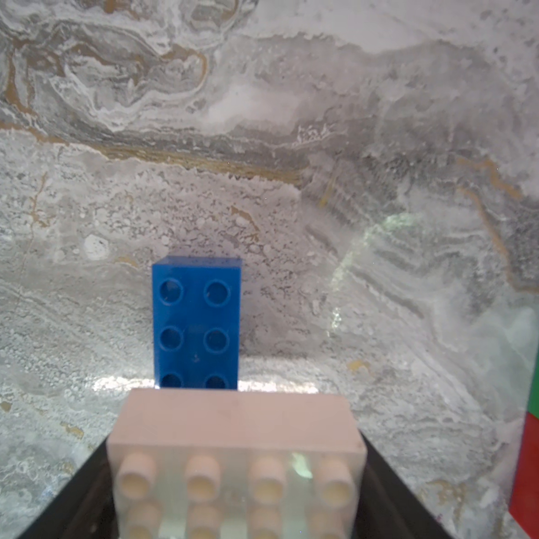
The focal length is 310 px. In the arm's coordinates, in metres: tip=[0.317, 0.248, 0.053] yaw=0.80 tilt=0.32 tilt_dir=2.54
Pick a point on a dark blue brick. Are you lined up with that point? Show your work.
Dark blue brick: pixel (196, 323)
Going straight down, the gripper lands at: (233, 444)
Error right in the image ≈ -0.014 m
Error up in the image ≈ 0.029 m
Image right, in the arm's axes = (cos(yaw), sin(yaw)) = (cos(0.80), sin(0.80)) = (0.697, 0.717)
Image up, in the arm's axes = (-sin(yaw), cos(yaw)) = (-0.717, 0.697)
Move = error right × image right + error up × image up = -0.014 × (0.697, 0.717) + 0.029 × (-0.717, 0.697) = (-0.031, 0.010) m
New position = tip + move = (0.317, 0.248) + (-0.031, 0.010) = (0.286, 0.258) m
Distance to move = √((-0.031)² + 0.010²) = 0.033 m
Lined up (within 0.02 m)? 0.033 ≥ 0.02, so no
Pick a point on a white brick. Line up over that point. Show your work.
White brick: pixel (236, 424)
Going straight down, the gripper lands at: (233, 444)
Error right in the image ≈ 0.002 m
Error up in the image ≈ 0.017 m
Image right, in the arm's axes = (cos(yaw), sin(yaw)) = (cos(0.80), sin(0.80)) = (0.697, 0.717)
Image up, in the arm's axes = (-sin(yaw), cos(yaw)) = (-0.717, 0.697)
Move = error right × image right + error up × image up = 0.002 × (0.697, 0.717) + 0.017 × (-0.717, 0.697) = (-0.011, 0.013) m
New position = tip + move = (0.317, 0.248) + (-0.011, 0.013) = (0.306, 0.261) m
Distance to move = √((-0.011)² + 0.013²) = 0.017 m
Lined up before moving (within 0.02 m)? 0.017 < 0.02, so yes
